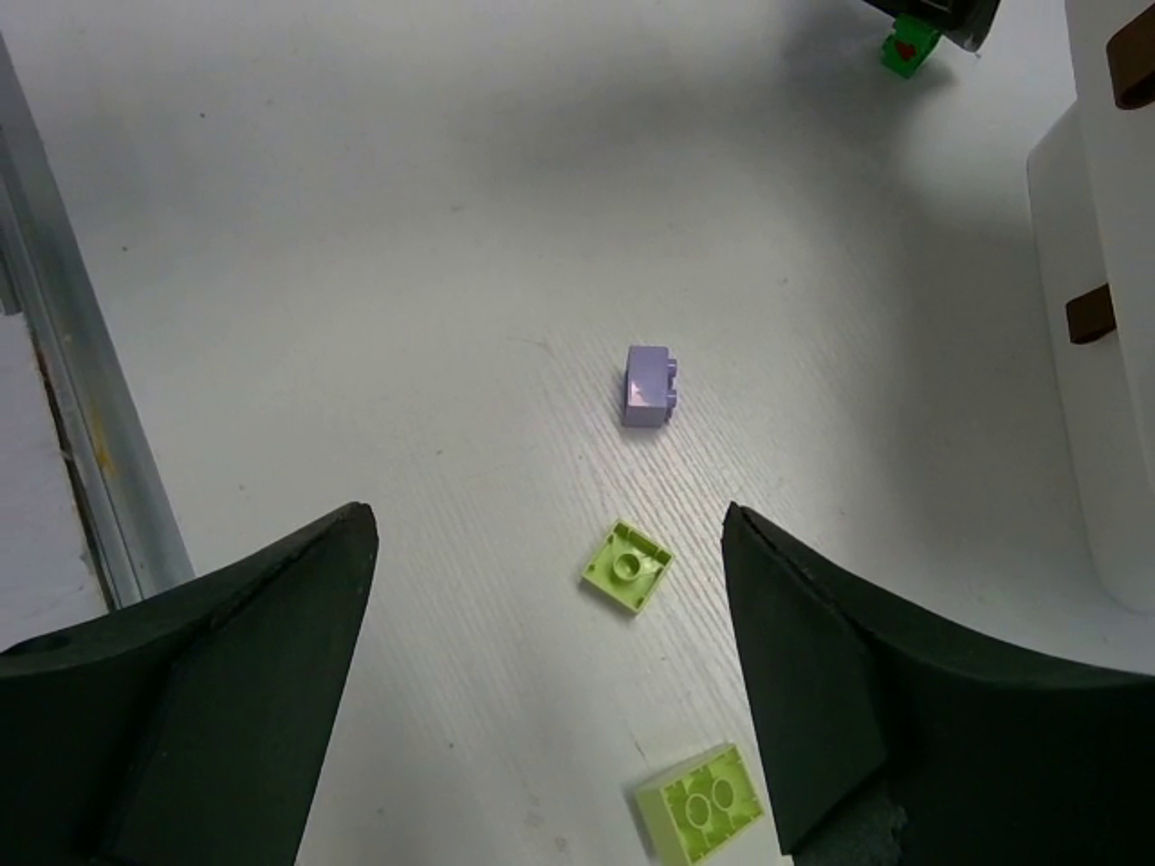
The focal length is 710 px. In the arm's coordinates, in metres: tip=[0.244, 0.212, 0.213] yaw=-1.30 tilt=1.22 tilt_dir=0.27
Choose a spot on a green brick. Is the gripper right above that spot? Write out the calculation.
Green brick: at (699, 803)
Spot straight below the gripper: (567, 615)
Offset right in the image ≈ 0.056 m
Offset up in the image ≈ -0.078 m
Image right, in the arm's axes = (cos(yaw), sin(yaw)) = (cos(-1.30), sin(-1.30)) = (0.267, -0.964)
Image up, in the arm's axes = (-sin(yaw), cos(yaw)) = (0.964, 0.267)
Move = offset right · image right + offset up · image up = 0.056 · (0.267, -0.964) + (-0.078) · (0.964, 0.267) = (-0.060, -0.075) m
Target = tip + move = (0.244, 0.212) + (-0.060, -0.075) = (0.184, 0.137) m
Length of the move = √((-0.060)² + (-0.075)²) = 0.096 m
Lined up (within 0.02 m)? 0.096 ≥ 0.02, so no
